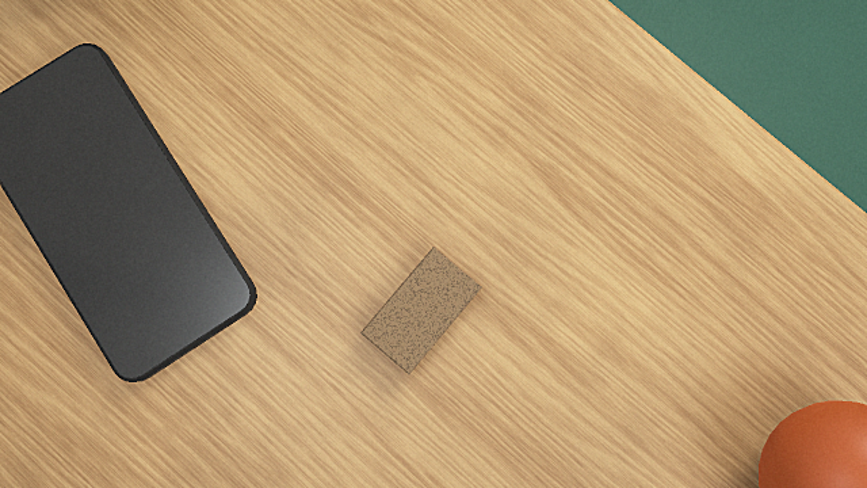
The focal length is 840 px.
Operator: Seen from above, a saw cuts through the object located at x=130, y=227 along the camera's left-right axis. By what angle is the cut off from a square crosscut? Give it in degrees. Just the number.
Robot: 33
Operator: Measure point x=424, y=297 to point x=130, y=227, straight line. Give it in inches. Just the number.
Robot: 5.4
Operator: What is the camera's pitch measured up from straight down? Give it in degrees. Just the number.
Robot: 7
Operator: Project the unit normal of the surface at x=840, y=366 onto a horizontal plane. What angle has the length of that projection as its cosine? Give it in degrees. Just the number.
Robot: 90
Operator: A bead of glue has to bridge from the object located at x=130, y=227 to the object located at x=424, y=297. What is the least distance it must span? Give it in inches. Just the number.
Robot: 2.0
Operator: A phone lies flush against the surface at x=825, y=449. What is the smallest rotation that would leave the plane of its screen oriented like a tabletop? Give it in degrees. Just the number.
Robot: 49
